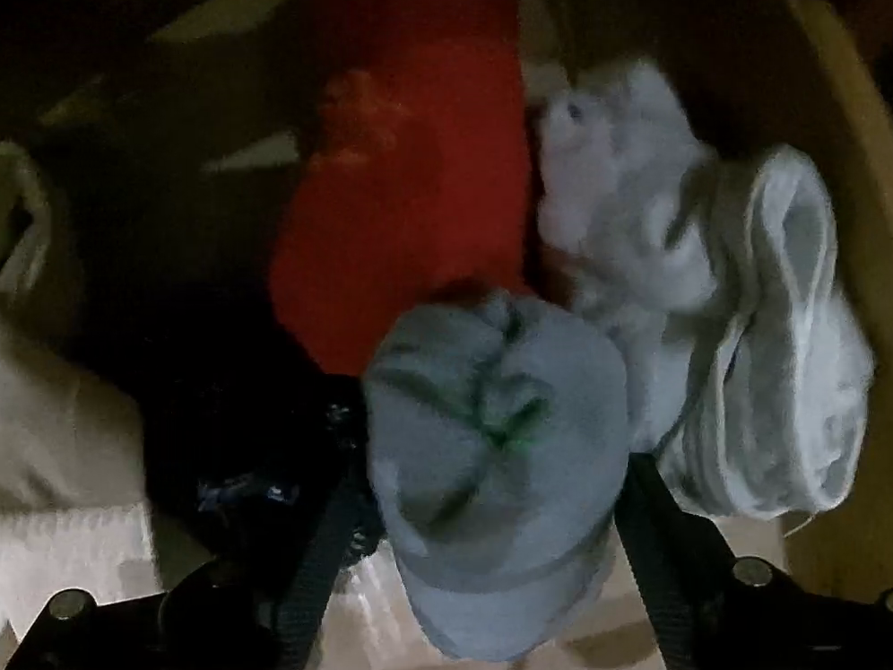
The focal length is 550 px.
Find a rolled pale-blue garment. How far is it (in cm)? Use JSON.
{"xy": [497, 459], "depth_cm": 8.0}
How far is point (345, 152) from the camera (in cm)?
9.1
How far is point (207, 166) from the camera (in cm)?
15.4
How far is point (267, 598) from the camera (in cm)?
6.4
